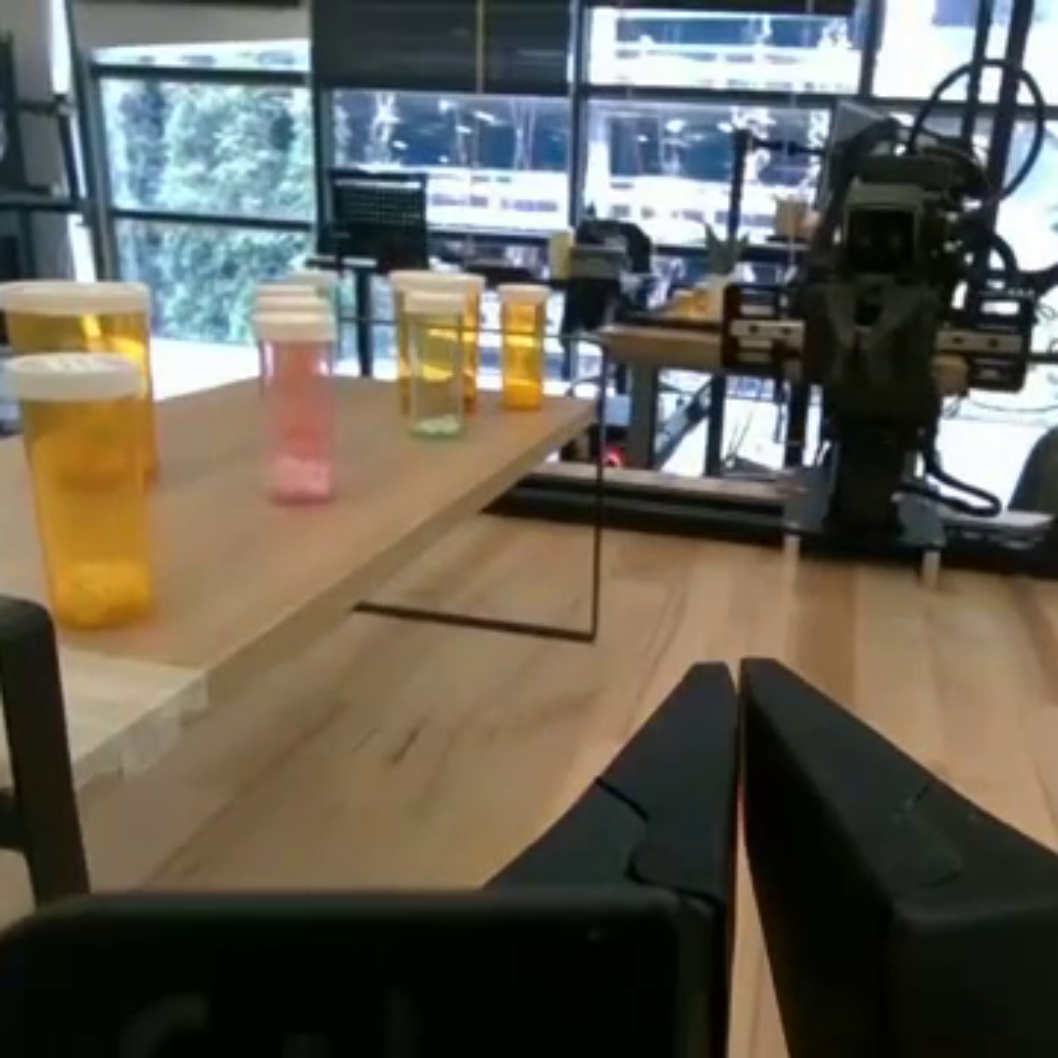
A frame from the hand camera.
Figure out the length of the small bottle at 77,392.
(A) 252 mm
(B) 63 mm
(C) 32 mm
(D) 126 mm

B

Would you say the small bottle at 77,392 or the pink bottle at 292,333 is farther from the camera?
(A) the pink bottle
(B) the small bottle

A

